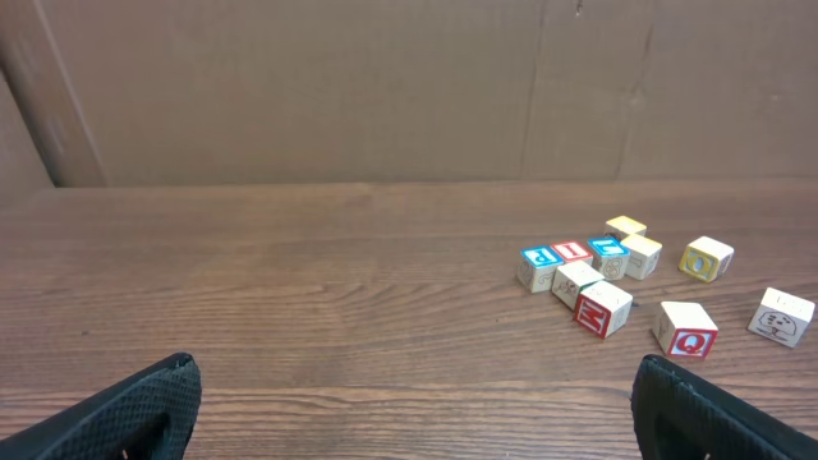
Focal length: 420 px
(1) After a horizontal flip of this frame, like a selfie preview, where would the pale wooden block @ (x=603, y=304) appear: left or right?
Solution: left
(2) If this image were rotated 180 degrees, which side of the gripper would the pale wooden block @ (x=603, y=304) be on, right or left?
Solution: left
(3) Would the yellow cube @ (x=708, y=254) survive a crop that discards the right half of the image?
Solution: no
